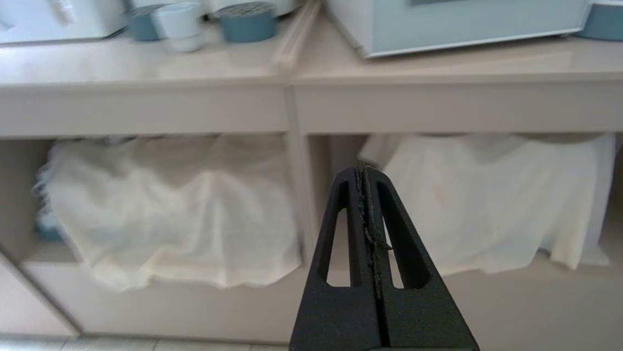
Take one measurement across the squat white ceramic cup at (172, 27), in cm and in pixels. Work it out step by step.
Actual size ≈ 8.1 cm
Endpoints: (157, 29), (202, 25)
Size in pixels = sqrt((202 - 157)^2 + (29 - 25)^2) = 45 px
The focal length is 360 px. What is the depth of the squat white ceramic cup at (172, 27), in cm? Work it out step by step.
Depth = focal length * actual size / size in pixels = 360 * 8.1 / 45 = 64.8 cm
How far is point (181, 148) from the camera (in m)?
0.929
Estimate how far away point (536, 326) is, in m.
0.937
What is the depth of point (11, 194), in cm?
92.5
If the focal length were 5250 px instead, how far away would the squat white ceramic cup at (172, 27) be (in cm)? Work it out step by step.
Depth = focal length * actual size / size in pixels = 5250 * 8.1 / 45 = 945.0 cm
